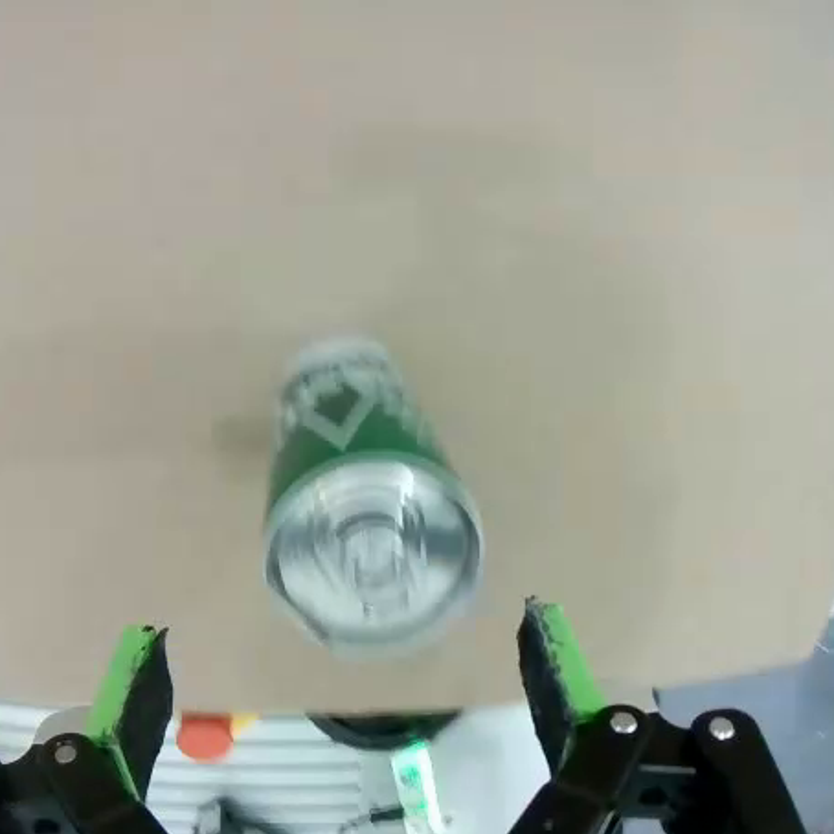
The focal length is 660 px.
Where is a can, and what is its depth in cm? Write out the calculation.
Location: (371, 524)
Edges: (269, 496), (469, 496)
Apparent size = 469 − 269 = 200 px
Actual size ≈ 4.7 cm
Distance = focal length × actual size / apparent size = 660 × 4.7 / 200 = 15.5 cm
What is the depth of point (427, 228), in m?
0.253
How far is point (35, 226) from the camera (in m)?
0.237
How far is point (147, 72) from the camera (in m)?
0.218
